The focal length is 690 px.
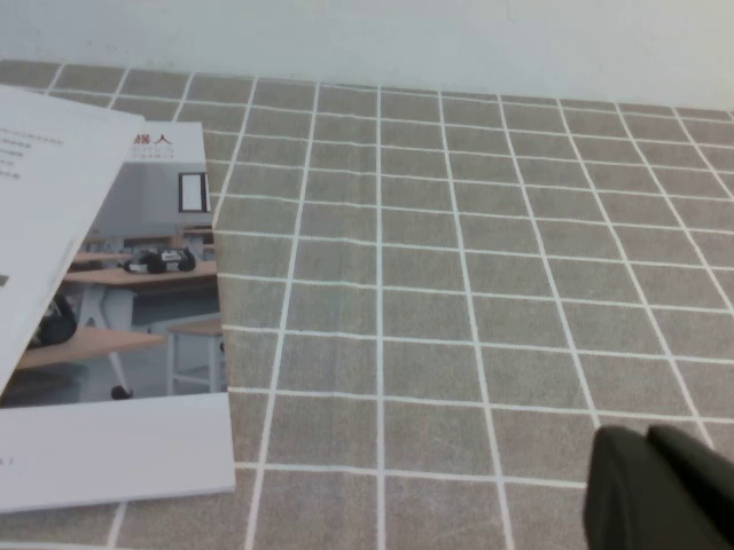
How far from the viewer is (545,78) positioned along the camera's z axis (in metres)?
0.577

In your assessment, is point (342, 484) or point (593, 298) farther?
point (593, 298)

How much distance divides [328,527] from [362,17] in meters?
0.405

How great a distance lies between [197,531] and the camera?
26.2 centimetres

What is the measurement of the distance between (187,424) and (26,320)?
9.6 cm

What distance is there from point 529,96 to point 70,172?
1.207ft

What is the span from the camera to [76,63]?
541 mm

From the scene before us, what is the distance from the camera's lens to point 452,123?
0.539m

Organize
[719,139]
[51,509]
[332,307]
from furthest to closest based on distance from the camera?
[719,139], [332,307], [51,509]

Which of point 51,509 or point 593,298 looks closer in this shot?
point 51,509

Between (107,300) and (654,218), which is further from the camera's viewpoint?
(654,218)

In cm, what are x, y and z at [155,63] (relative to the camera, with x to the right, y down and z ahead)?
(-16.6, -18.0, 55.5)

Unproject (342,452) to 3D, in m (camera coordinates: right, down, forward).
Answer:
(-0.010, 0.069, 0.296)

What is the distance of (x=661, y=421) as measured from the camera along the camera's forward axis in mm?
331

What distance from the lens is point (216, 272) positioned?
0.373m

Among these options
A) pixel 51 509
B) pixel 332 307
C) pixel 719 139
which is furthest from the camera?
pixel 719 139

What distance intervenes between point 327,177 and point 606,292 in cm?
19.0

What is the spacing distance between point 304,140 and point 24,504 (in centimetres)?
31.1

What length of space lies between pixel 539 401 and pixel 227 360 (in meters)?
0.149

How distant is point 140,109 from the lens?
499 mm

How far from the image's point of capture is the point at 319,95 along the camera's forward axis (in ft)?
1.802

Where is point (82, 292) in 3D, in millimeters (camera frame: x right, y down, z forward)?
(-138, 1, 342)

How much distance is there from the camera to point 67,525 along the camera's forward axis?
0.845 feet
